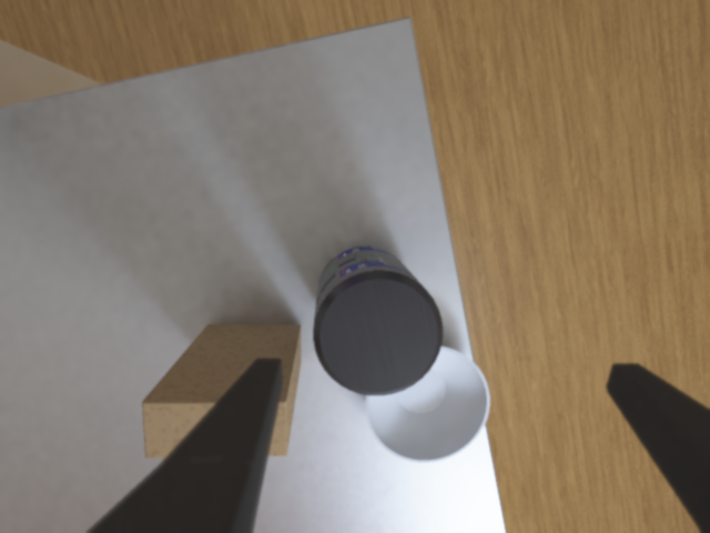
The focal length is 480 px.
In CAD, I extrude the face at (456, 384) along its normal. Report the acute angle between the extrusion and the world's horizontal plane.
53 deg
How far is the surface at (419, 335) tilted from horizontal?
0 deg
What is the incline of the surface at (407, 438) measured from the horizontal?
44 deg
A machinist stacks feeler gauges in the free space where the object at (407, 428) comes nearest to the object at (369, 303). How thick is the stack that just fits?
1.0 cm
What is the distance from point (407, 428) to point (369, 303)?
16.8 cm
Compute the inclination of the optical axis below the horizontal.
80 deg
